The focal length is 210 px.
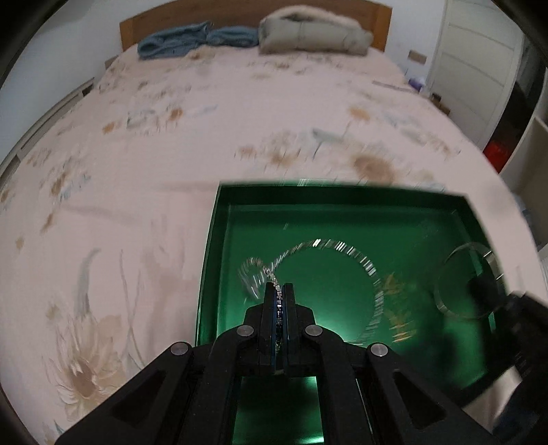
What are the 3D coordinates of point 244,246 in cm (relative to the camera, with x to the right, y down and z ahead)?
(-3.0, 1.2, 18.0)

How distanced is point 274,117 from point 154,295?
30.9 centimetres

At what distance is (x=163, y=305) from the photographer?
0.144 m

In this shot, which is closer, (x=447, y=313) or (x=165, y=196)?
(x=447, y=313)

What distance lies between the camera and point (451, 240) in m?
0.190

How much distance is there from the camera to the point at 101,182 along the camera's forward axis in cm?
22.4

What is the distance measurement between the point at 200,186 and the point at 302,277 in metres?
0.144

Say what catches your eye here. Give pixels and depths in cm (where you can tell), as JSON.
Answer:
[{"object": "pink floral sheet", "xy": [137, 171], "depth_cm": 23.3}, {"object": "wardrobe", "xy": [480, 68]}, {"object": "bangle", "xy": [451, 280]}, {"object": "silver chain necklace", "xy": [342, 246]}, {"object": "green tray", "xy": [212, 253], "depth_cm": 15.1}]

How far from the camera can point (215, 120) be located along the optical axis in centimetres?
30.6

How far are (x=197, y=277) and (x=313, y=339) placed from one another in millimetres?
118

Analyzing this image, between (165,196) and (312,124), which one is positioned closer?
(165,196)

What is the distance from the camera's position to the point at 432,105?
526mm

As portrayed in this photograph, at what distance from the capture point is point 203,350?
0.071 m

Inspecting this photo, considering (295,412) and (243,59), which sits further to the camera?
(243,59)

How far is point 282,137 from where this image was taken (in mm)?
274

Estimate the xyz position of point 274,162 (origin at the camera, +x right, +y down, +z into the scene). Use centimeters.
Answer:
(-0.5, -8.3, 23.8)

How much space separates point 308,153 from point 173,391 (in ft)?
0.873

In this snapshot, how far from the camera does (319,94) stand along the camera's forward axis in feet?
1.304
